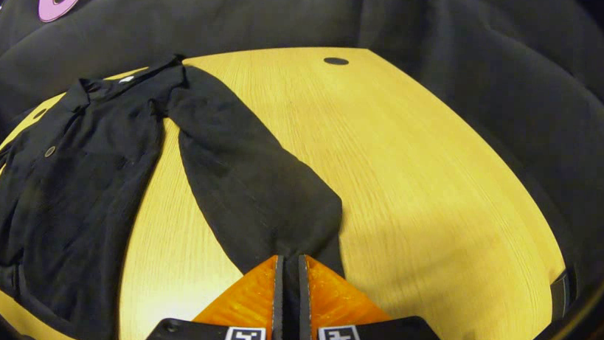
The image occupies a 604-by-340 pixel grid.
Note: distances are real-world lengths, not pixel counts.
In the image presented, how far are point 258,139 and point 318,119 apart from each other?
0.09 metres

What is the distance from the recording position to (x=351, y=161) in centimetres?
23.6

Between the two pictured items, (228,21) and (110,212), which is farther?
(228,21)

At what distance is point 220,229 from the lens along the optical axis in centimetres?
16.6

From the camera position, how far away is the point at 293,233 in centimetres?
16.5

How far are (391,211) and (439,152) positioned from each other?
125 millimetres

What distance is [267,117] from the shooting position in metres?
0.29

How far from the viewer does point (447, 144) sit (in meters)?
0.27

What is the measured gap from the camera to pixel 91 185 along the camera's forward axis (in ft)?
0.61

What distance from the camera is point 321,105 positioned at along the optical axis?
324 mm

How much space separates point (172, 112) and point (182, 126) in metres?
0.05

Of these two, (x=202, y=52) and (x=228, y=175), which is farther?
(x=202, y=52)

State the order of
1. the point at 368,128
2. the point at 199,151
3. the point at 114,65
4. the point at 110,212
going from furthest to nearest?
1. the point at 114,65
2. the point at 368,128
3. the point at 199,151
4. the point at 110,212

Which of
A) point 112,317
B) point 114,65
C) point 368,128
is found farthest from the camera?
point 114,65

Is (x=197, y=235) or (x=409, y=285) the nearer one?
(x=409, y=285)

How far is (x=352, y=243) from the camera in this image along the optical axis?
0.549 ft

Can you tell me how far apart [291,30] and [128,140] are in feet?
1.99

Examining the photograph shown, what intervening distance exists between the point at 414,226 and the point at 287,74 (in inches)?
14.37

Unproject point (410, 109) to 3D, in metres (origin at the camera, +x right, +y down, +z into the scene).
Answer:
(0.163, -0.104, 0.330)

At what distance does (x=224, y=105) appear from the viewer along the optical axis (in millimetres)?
292

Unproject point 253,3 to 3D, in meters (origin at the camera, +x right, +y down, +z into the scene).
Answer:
(-0.125, -0.545, 0.531)

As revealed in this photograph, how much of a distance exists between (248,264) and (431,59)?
963 mm

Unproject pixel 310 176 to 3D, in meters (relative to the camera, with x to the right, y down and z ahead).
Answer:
(0.008, 0.006, 0.202)
